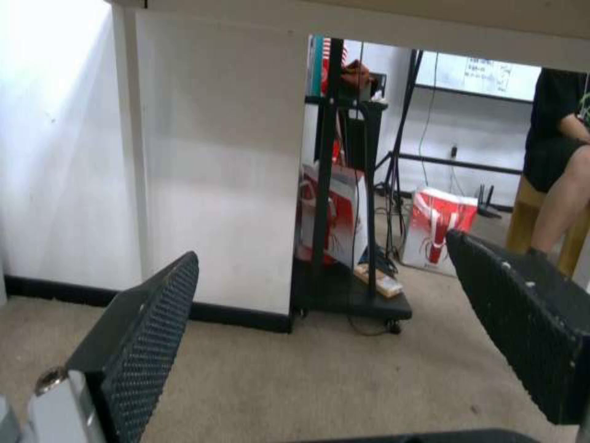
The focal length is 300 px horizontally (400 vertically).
Does the black cart seen at (350, 301) appear closer to the camera than point (176, 94) in this picture?

nope

What distance separates the black cart seen at (350, 301) from point (528, 106)?

The distance is about 109.7 inches.

Point (281, 301) — depth?

Point (281, 301) sits about 37.3 inches away.

Which is more close to camera, point (380, 258) or point (292, 137)?

I'd say point (292, 137).

